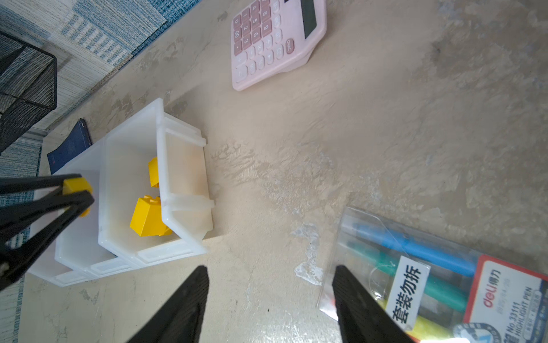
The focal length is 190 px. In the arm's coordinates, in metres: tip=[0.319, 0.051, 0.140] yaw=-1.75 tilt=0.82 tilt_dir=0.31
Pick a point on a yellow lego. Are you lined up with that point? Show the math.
Yellow lego: at (147, 224)
Spot straight below the gripper: (322, 246)
Error right in the image ≈ -0.210 m
Error up in the image ≈ 0.022 m
Image right, in the arm's axes = (cos(yaw), sin(yaw)) = (cos(-1.75), sin(-1.75)) = (-0.178, -0.984)
Image up, in the arm's axes = (-sin(yaw), cos(yaw)) = (0.984, -0.178)
Move = error right · image right + error up · image up = -0.210 · (-0.178, -0.984) + 0.022 · (0.984, -0.178) = (0.059, 0.203) m
Target = tip + move = (0.319, 0.051) + (0.059, 0.203) = (0.378, 0.254) m
Distance to move = √(0.059² + 0.203²) = 0.211 m
Lined up (within 0.02 m)? 0.211 ≥ 0.02, so no
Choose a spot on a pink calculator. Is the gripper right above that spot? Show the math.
Pink calculator: at (278, 29)
Spot straight below the gripper: (322, 246)
Error right in the image ≈ -0.030 m
Error up in the image ≈ 0.243 m
Image right, in the arm's axes = (cos(yaw), sin(yaw)) = (cos(-1.75), sin(-1.75)) = (-0.178, -0.984)
Image up, in the arm's axes = (-sin(yaw), cos(yaw)) = (0.984, -0.178)
Move = error right · image right + error up · image up = -0.030 · (-0.178, -0.984) + 0.243 · (0.984, -0.178) = (0.244, -0.014) m
Target = tip + move = (0.319, 0.051) + (0.244, -0.014) = (0.563, 0.037) m
Distance to move = √(0.244² + (-0.014)²) = 0.244 m
Lined up (within 0.02 m)? 0.244 ≥ 0.02, so no
